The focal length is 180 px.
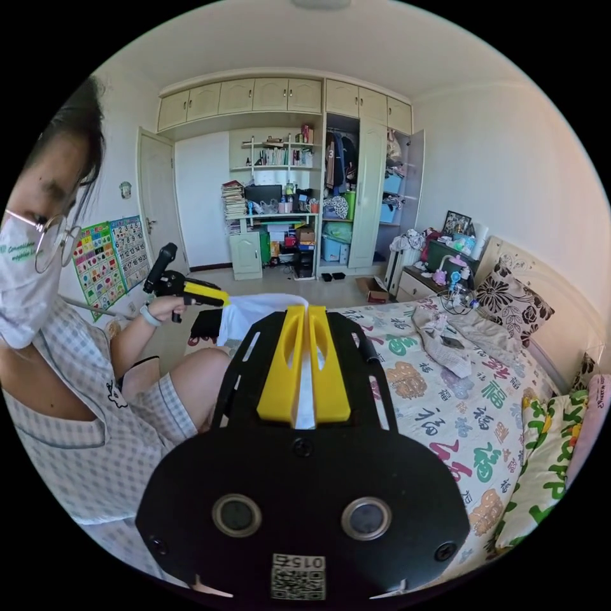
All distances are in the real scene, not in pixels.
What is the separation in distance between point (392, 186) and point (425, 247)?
1.300m

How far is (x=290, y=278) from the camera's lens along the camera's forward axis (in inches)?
103.64

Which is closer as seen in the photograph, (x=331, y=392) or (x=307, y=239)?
(x=331, y=392)

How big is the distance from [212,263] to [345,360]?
337.8 cm

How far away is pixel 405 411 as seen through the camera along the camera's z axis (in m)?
0.547

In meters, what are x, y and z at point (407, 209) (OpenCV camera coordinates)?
(1.515, -1.527, 2.218)

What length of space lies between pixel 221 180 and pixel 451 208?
125.12 inches

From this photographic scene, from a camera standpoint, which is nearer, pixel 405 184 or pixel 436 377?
pixel 436 377

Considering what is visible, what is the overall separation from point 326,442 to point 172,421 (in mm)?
564

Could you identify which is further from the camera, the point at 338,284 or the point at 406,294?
the point at 338,284

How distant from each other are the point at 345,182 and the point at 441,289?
6.314ft

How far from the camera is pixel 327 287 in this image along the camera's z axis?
2.428 meters

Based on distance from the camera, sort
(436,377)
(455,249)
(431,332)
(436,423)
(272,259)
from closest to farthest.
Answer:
(436,423) → (436,377) → (431,332) → (455,249) → (272,259)

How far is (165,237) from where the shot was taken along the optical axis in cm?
196.5

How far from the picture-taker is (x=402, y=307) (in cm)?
117.6

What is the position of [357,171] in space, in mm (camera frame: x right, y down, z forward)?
(673, -1847, 1923)

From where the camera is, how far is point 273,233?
2504mm

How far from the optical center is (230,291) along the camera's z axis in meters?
2.271

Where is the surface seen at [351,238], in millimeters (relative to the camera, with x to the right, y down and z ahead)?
(648, -1040, 2439)

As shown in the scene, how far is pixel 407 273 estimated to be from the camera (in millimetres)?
1739

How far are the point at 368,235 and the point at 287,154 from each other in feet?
5.603

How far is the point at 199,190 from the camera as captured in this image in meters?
2.139

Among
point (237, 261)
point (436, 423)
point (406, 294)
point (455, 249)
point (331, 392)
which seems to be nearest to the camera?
point (331, 392)
